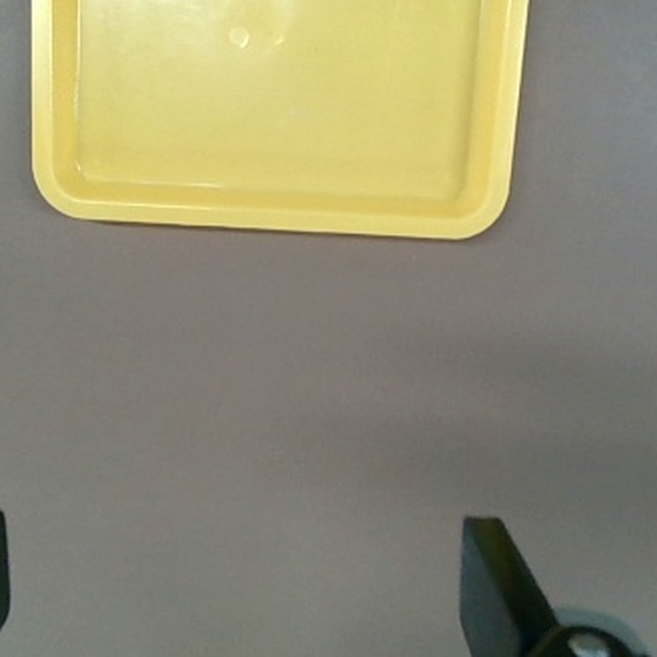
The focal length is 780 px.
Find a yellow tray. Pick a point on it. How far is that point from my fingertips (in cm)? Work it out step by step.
Where the fingertips would meet: at (241, 534), depth ~ 16.4 cm
Yellow tray: at (280, 10), depth ~ 54.8 cm
Ahead = object depth - fingertip depth = 54.8 - 16.4 = 38.4 cm
Right of the fingertips ~ 0.2 cm
Down from the fingertips ~ -23.1 cm
Total distance = sqrt(ahead**2 + right**2 + down**2) = sqrt(38.4**2 + 0.2**2 + (-23.1)**2) = 44.8 cm
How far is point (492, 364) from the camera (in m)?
0.592
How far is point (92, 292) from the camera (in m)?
0.584
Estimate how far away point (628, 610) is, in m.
0.628
